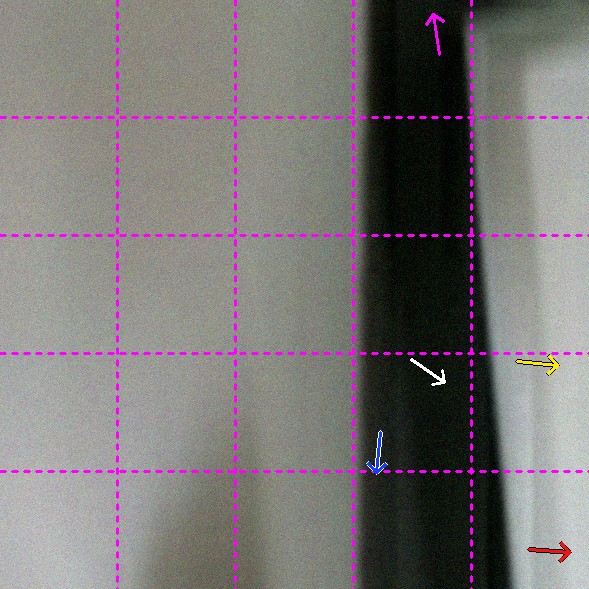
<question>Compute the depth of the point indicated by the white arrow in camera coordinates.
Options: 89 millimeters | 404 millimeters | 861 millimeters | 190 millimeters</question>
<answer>190 millimeters</answer>
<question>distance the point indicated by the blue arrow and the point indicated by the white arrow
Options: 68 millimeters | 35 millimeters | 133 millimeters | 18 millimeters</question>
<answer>18 millimeters</answer>
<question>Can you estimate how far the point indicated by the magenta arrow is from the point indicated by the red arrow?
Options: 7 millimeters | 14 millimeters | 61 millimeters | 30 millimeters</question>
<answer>61 millimeters</answer>
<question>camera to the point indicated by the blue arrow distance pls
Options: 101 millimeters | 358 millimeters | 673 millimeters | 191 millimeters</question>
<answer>191 millimeters</answer>
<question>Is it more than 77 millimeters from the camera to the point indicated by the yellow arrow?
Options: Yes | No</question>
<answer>Yes</answer>
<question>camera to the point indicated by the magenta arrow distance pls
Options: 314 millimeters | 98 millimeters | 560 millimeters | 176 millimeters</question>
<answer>176 millimeters</answer>
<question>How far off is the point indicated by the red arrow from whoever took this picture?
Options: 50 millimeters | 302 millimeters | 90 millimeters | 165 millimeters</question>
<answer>165 millimeters</answer>
